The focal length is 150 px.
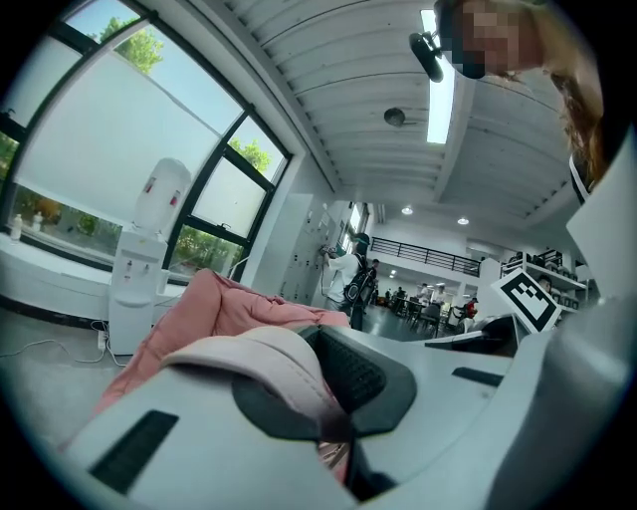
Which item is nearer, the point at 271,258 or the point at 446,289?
the point at 271,258

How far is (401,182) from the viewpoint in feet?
8.211

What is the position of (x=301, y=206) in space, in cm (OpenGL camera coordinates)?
(-19.5, 58.5, -185.8)

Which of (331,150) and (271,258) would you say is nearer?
(271,258)

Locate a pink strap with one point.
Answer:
(271,356)

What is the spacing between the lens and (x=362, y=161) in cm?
237.5

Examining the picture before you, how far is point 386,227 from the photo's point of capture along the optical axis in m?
4.351

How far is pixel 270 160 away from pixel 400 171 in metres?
2.178

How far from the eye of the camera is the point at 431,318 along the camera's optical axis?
10.441ft

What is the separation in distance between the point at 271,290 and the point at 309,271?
0.635 metres

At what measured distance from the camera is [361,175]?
2.748m

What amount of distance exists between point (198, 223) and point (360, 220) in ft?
12.703

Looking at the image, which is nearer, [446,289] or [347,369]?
[347,369]

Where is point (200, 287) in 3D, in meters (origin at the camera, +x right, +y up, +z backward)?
(-0.411, -0.123, -0.453)

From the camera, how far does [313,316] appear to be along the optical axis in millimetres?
600

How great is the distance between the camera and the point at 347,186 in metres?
3.214

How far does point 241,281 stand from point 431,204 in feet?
11.256

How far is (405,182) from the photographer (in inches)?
96.64
